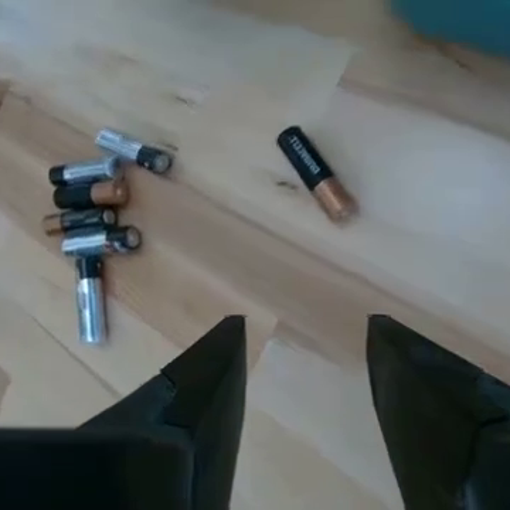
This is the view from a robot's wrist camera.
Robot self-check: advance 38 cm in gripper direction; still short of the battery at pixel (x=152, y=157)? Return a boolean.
false
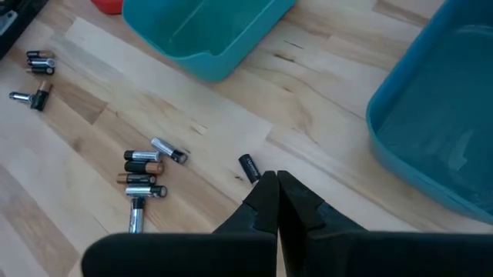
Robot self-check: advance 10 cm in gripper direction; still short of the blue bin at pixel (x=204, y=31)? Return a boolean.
true
